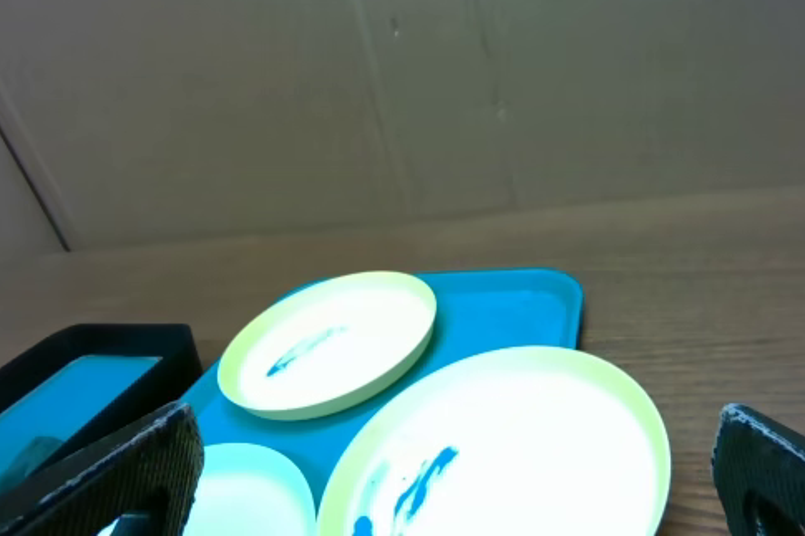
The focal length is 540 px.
**Question:** From the fingertips, how would one move along the gripper's axes to arrive at the plate at (517,447)? No need to be exact. Use a full sentence.
**Answer:** Along the gripper's own axes, the plate at (517,447) is offset from the fingertips by 3cm to the right, 17cm down and 16cm forward.

**Question:** What's the camera depth reading for the tray at (513,306)? No need to be exact. Use a full sentence.
**Answer:** From where the picture was taken, the tray at (513,306) is about 46cm away.

**Question:** Measure the sideways offset of the tray at (513,306) from the jaws. No need to be exact. Use a full sentence.
**Answer:** The off-center distance of the tray at (513,306) from the gripper centerline is 5cm to the right.

